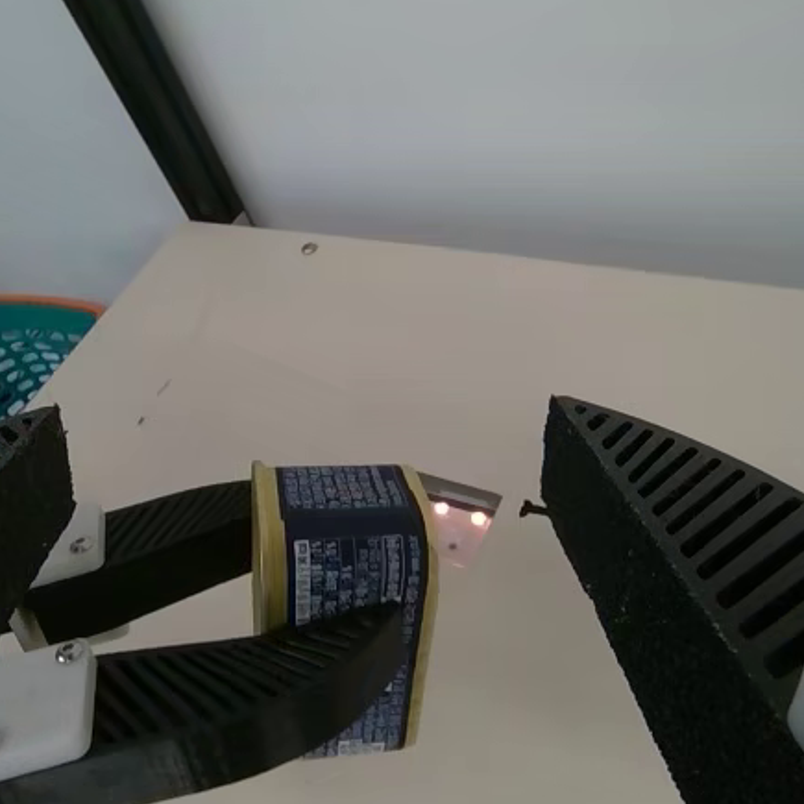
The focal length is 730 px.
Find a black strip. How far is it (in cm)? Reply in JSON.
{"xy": [113, 19], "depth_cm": 58.8}
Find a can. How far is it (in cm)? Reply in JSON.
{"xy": [342, 531], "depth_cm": 19.6}
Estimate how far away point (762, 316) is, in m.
0.46
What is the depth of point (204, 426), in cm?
56.1
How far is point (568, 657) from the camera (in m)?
0.38
